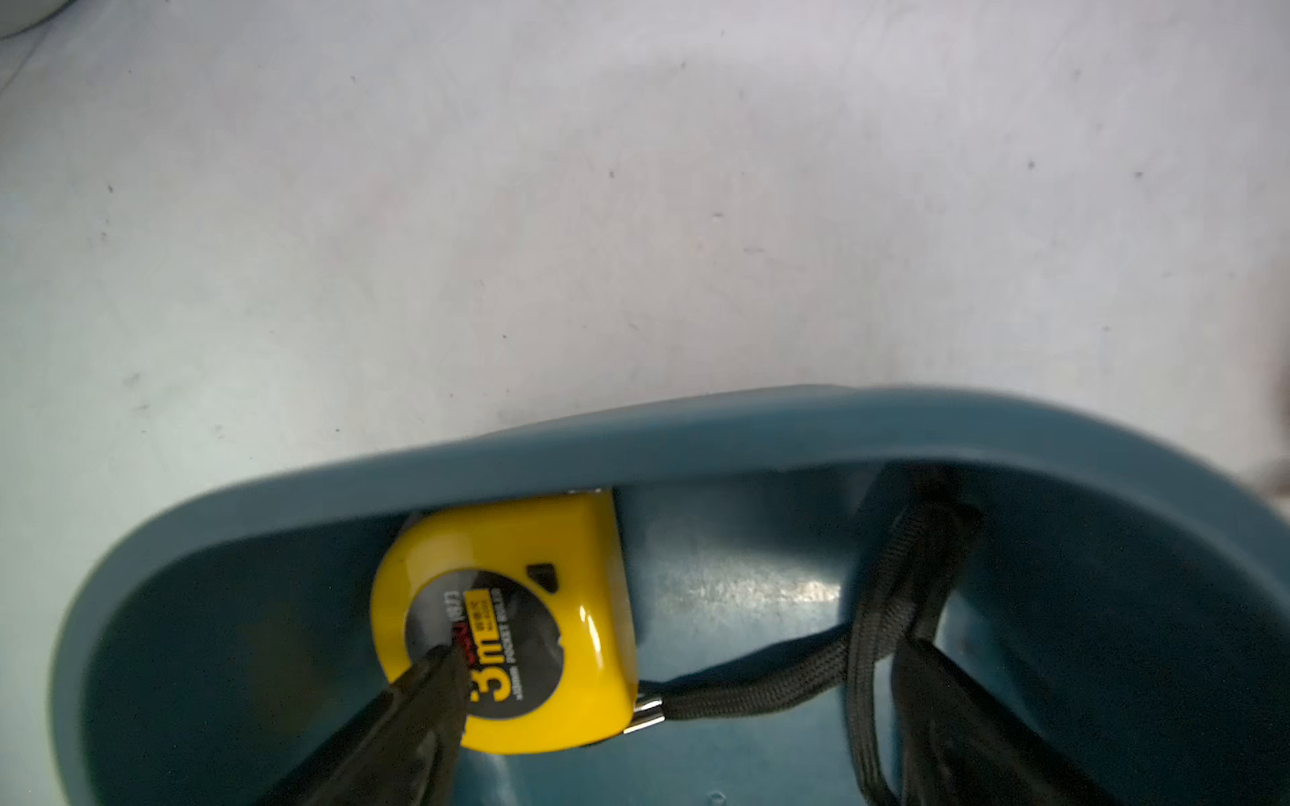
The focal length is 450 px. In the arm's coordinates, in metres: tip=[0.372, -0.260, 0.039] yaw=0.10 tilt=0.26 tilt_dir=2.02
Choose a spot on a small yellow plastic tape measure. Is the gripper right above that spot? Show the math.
Small yellow plastic tape measure: pixel (504, 580)
Spot straight below the gripper: (667, 593)
Gap right in the image ≈ -0.030 m
Gap up in the image ≈ 0.019 m
Image right, in the arm's axes = (cos(yaw), sin(yaw)) = (cos(0.10), sin(0.10)) = (0.995, 0.100)
Image up, in the arm's axes = (-sin(yaw), cos(yaw)) = (-0.100, 0.995)
Move = gap right · image right + gap up · image up = -0.030 · (0.995, 0.100) + 0.019 · (-0.100, 0.995) = (-0.032, 0.016) m
New position = tip + move = (0.372, -0.260) + (-0.032, 0.016) = (0.340, -0.244) m
Length of the move = √((-0.032)² + 0.016²) = 0.036 m
Lined up (within 0.02 m)? 0.036 ≥ 0.02, so no
